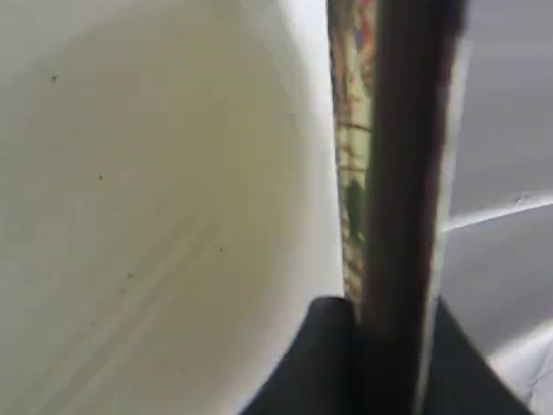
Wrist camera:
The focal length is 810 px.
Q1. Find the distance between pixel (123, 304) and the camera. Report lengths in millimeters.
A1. 285

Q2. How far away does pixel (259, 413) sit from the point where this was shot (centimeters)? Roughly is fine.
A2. 8

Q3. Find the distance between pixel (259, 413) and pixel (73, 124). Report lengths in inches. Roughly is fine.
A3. 7

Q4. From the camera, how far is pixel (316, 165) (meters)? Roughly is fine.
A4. 0.43

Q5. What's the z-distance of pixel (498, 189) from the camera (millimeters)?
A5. 1522

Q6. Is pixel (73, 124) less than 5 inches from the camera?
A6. no

